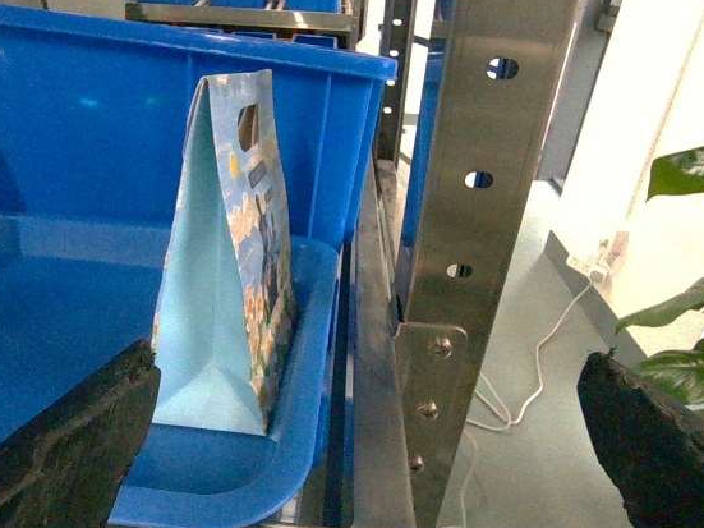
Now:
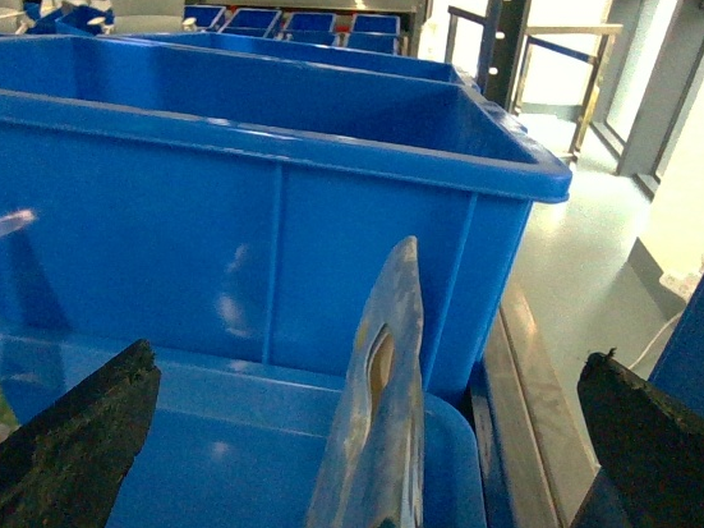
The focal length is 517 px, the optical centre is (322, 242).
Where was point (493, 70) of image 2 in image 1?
[392, 50]
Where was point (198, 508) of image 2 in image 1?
[130, 311]
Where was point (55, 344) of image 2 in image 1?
[12, 218]
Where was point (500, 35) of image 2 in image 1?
[395, 19]
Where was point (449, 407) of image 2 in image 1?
[321, 242]
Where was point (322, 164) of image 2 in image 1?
[220, 54]
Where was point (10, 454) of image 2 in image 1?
on the gripper
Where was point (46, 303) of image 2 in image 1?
[5, 186]
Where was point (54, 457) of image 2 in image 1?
on the gripper
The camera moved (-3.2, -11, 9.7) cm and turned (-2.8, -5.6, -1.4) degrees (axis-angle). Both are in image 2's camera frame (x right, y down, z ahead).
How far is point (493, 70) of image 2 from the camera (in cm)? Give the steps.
In image 1: (392, 50)
Lens distortion: small
Corrected for the turn = (392, 50) rotated by (2.8, 5.6, 1.4) degrees = (451, 19)
Parallax in y = 19 - 70 = -51 px
Pixels from centre = 19 - 242 = -223 px
Depth = (focal length * move down - pixels from centre * move ahead) / parallax = (517 * (-11) - (-223) * 9.7) / (-51) = (-5687 - (-2163.1)) / (-51) = -3523.9 / (-51) = 69.1 cm
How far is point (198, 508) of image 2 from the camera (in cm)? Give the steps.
In image 1: (130, 311)
Lens distortion: small
Corrected for the turn = (130, 311) rotated by (2.8, 5.6, 1.4) degrees = (185, 280)
Parallax in y = 280 - 508 = -228 px
Pixels from centre = 280 - 242 = 38 px
Depth = (focal length * move down - pixels from centre * move ahead) / parallax = (517 * (-11) - 38 * 9.7) / (-228) = (-5687 - 368.6) / (-228) = -6055.6 / (-228) = 26.6 cm
